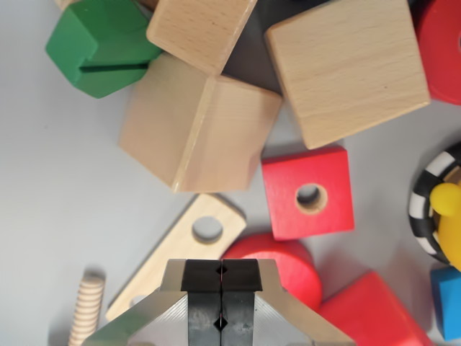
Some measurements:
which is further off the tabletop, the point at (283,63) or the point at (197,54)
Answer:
the point at (197,54)
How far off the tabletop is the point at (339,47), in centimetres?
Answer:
2.2 cm
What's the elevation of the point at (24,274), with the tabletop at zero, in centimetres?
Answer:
0.0 cm
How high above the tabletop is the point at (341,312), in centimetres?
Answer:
1.8 cm
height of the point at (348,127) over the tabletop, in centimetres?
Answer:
2.1 cm
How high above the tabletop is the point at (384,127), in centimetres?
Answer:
0.0 cm
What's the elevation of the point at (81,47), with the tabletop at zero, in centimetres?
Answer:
3.5 cm
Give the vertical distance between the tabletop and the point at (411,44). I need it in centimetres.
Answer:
2.1 cm
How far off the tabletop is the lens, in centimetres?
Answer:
15.0 cm
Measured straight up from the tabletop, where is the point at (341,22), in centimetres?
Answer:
2.2 cm
